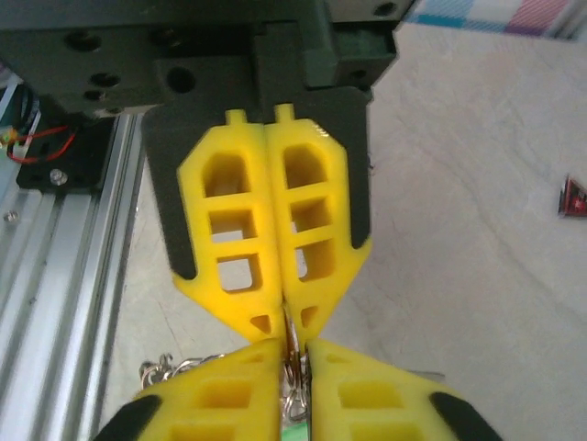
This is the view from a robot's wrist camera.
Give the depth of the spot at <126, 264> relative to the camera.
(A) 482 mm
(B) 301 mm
B
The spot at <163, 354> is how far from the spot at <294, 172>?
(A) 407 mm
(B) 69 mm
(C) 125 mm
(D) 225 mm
D
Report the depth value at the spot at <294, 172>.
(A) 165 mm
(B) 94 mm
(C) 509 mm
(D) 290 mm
B
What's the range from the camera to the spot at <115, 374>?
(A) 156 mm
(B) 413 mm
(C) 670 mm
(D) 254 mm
D
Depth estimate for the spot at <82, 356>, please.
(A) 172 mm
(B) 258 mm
B
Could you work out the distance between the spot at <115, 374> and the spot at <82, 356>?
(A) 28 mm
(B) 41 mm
A
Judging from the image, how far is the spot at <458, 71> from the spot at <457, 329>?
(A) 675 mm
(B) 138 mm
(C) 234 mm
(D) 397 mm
D
